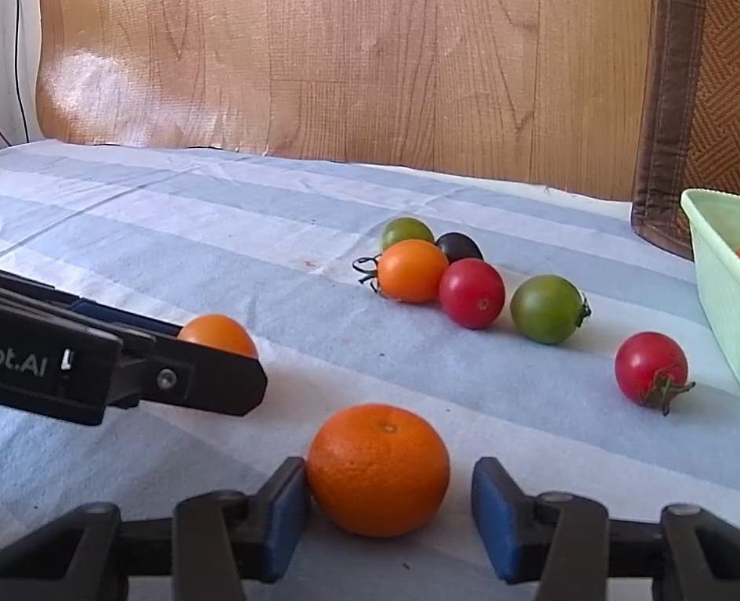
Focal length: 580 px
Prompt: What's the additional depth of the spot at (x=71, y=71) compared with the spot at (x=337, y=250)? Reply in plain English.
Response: The spot at (x=71, y=71) is 35.2cm farther back.

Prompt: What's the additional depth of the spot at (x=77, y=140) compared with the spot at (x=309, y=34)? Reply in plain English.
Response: The spot at (x=77, y=140) is 16.5cm farther back.

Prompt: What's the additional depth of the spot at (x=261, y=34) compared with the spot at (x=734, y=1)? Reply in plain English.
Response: The spot at (x=261, y=34) is 22.3cm farther back.

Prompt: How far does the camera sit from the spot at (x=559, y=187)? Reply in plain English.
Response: Roughly 47.7cm from the viewpoint.

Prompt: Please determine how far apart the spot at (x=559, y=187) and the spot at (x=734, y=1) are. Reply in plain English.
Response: It comes to 22.1cm.

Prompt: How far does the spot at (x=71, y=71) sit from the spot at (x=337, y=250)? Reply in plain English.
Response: 59.9cm

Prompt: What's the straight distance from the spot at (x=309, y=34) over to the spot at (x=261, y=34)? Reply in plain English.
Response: Straight line: 5.9cm.

